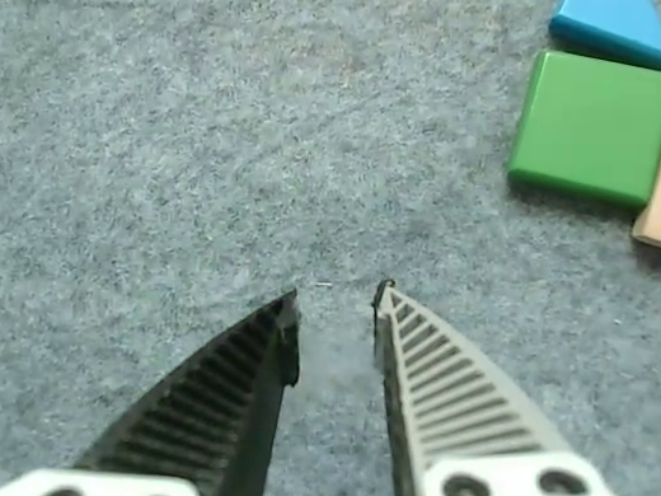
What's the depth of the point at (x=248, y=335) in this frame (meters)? 0.117 meters
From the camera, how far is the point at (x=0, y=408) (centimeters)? 17.8 centimeters
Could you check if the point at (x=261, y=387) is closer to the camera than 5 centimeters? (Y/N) N
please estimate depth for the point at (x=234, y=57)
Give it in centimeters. 17.5 centimeters
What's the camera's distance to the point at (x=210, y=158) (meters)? 0.172 meters
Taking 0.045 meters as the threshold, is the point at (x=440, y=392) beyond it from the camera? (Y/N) Y
